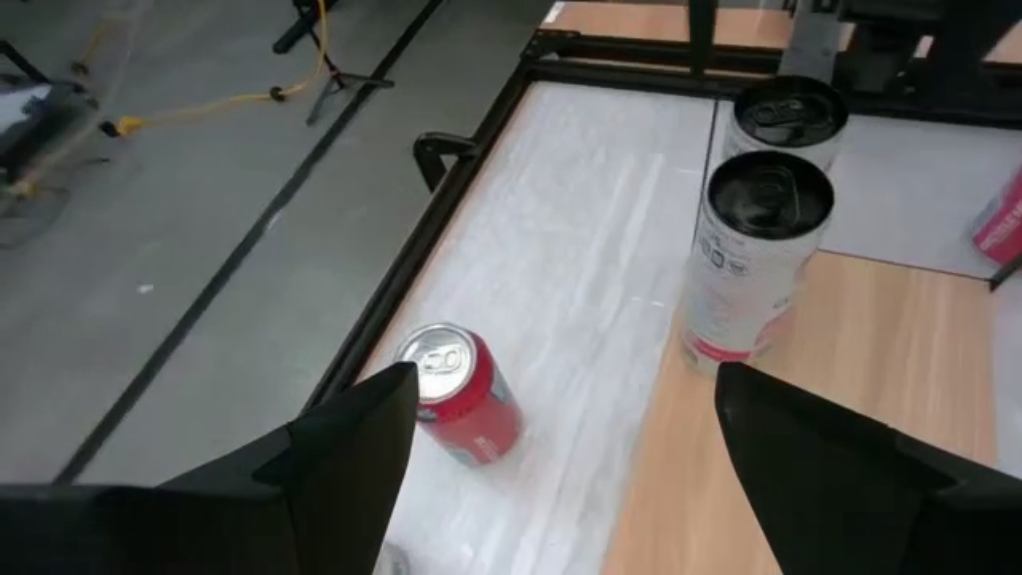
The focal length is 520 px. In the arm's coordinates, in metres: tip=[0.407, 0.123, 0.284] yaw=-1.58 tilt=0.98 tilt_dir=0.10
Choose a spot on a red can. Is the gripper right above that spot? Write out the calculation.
Red can: pixel (465, 392)
Going straight down, the gripper lands at: (607, 573)
Gap right in the picture ≈ -0.071 m
Gap up in the picture ≈ 0.082 m
Picture right, in the arm's axes = (cos(yaw), sin(yaw)) = (cos(-1.58), sin(-1.58)) = (-0.009, -1.000)
Picture up, in the arm's axes = (-sin(yaw), cos(yaw)) = (1.000, -0.009)
Move = gap right × picture right + gap up × picture up = -0.071 × (-0.009, -1.000) + 0.082 × (1.000, -0.009) = (0.083, 0.070) m
Goal = tip + move = (0.407, 0.123) + (0.083, 0.070) = (0.490, 0.193) m
Distance to move = √(0.083² + 0.070²) = 0.109 m
Lined up (within 0.02 m)? 0.109 ≥ 0.02, so no
